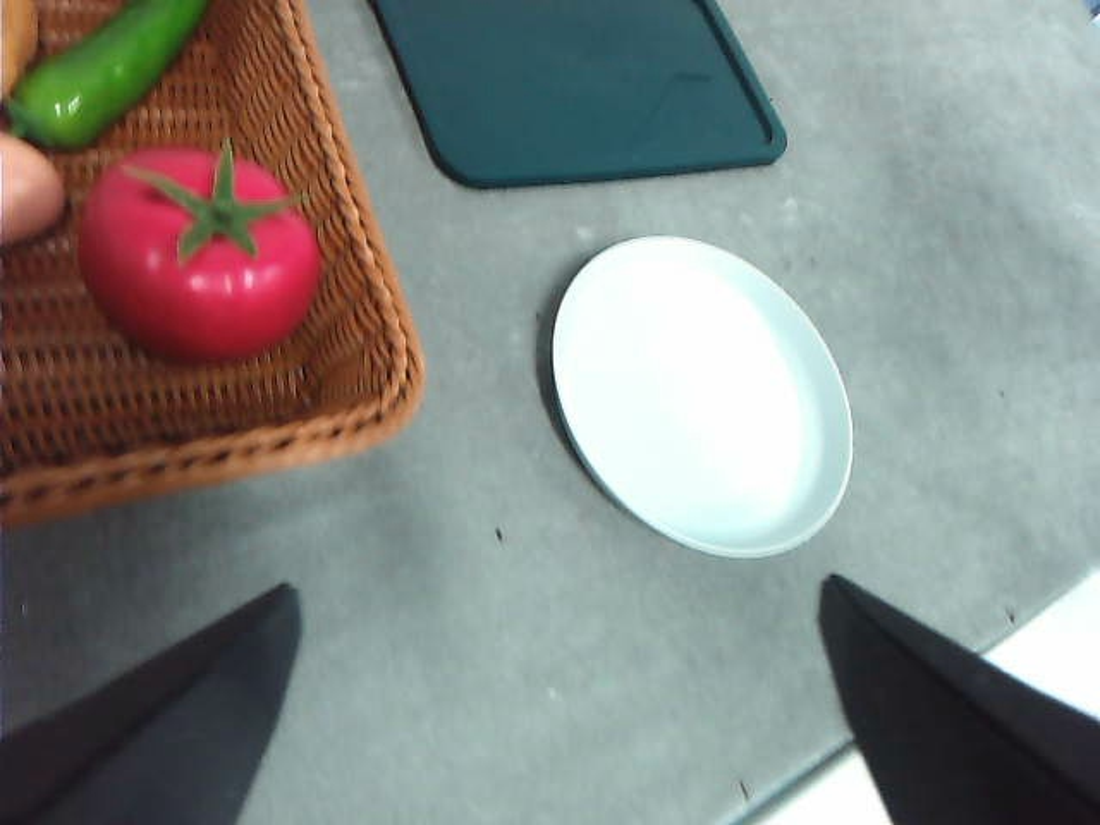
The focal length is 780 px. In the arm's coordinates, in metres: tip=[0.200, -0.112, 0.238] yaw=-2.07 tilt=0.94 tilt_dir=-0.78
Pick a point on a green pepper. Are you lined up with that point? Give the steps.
Green pepper: pixel (103, 69)
Where the gripper would land if it went straight down: (367, 765)
Offset right in the picture ~ -0.148 m
Offset up in the picture ~ 0.255 m
Picture right, in the arm's axes = (cos(yaw), sin(yaw)) = (cos(-2.07), sin(-2.07)) = (-0.479, -0.878)
Picture up, in the arm's axes = (-sin(yaw), cos(yaw)) = (0.878, -0.479)
Move = offset right * picture right + offset up * picture up = -0.148 * (-0.479, -0.878) + 0.255 * (0.878, -0.479) = (0.295, 0.008) m
Goal = tip + move = (0.200, -0.112) + (0.295, 0.008) = (0.495, -0.104) m
Distance to move = sqrt(0.295**2 + 0.008**2) = 0.295 m
Lined up (within 0.02 m)? 0.295 >= 0.02, so no
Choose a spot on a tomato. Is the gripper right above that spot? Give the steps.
Tomato: pixel (201, 255)
Where the gripper would land if it went straight down: (367, 765)
Offset right in the picture ~ -0.088 m
Offset up in the picture ~ 0.150 m
Picture right, in the arm's axes = (cos(yaw), sin(yaw)) = (cos(-2.07), sin(-2.07)) = (-0.479, -0.878)
Picture up, in the arm's axes = (-sin(yaw), cos(yaw)) = (0.878, -0.479)
Move = offset right * picture right + offset up * picture up = -0.088 * (-0.479, -0.878) + 0.150 * (0.878, -0.479) = (0.174, 0.005) m
Goal = tip + move = (0.200, -0.112) + (0.174, 0.005) = (0.374, -0.107) m
Distance to move = sqrt(0.174**2 + 0.005**2) = 0.174 m
Lined up (within 0.02 m)? 0.174 >= 0.02, so no
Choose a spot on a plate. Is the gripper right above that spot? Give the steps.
Plate: pixel (702, 394)
Where the gripper would land if it went straight down: (367, 765)
Offset right in the picture ~ 0.160 m
Offset up in the picture ~ 0.193 m
Picture right, in the arm's axes = (cos(yaw), sin(yaw)) = (cos(-2.07), sin(-2.07)) = (-0.479, -0.878)
Picture up, in the arm's axes = (-sin(yaw), cos(yaw)) = (0.878, -0.479)
Move = offset right * picture right + offset up * picture up = 0.160 * (-0.479, -0.878) + 0.193 * (0.878, -0.479) = (0.093, -0.233) m
Goal = tip + move = (0.200, -0.112) + (0.093, -0.233) = (0.293, -0.345) m
Distance to move = sqrt(0.093**2 + (-0.233)**2) = 0.251 m
Lined up (within 0.02 m)? 0.251 >= 0.02, so no
